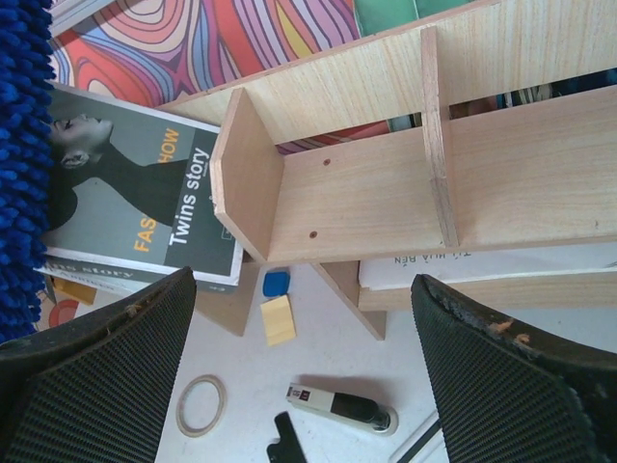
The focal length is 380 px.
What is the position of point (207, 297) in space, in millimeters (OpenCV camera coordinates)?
(-155, 96, 593)

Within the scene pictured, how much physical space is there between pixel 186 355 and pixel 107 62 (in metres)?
0.533

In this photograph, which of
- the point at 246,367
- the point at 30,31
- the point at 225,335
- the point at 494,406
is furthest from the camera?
the point at 225,335

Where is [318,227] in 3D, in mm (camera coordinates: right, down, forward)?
(11, -8, 380)

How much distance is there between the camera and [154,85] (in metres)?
0.697

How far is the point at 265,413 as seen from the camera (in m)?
0.566

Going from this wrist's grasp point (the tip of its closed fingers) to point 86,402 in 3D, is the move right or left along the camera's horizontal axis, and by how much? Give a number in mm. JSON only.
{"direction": "left", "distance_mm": 43}

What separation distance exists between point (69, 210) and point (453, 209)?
1.034 ft

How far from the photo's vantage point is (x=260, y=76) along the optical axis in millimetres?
361

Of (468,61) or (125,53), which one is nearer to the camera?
(468,61)

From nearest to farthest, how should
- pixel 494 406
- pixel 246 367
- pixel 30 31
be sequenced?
pixel 494 406 < pixel 30 31 < pixel 246 367

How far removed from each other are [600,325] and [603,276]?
0.454 ft

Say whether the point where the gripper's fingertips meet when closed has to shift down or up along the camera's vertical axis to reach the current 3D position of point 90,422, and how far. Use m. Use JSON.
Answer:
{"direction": "down", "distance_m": 0.021}

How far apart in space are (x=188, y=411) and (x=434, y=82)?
1.988ft

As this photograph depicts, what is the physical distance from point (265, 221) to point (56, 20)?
0.475 m

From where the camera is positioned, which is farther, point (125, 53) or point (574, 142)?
point (125, 53)

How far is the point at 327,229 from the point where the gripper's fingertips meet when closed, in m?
0.227

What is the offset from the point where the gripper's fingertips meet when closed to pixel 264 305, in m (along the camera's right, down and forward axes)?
(-0.072, 0.103, 0.511)

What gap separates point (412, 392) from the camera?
19.55 inches

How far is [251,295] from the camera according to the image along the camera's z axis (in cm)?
69.3

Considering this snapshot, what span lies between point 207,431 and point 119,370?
0.577 m

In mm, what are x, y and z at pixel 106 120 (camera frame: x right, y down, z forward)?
(-197, -113, 371)

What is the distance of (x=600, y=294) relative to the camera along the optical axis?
0.355 metres

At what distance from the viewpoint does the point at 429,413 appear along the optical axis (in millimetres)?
475

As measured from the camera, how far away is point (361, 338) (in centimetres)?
56.6

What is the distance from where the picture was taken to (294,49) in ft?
2.154

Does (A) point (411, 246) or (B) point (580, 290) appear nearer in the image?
(A) point (411, 246)
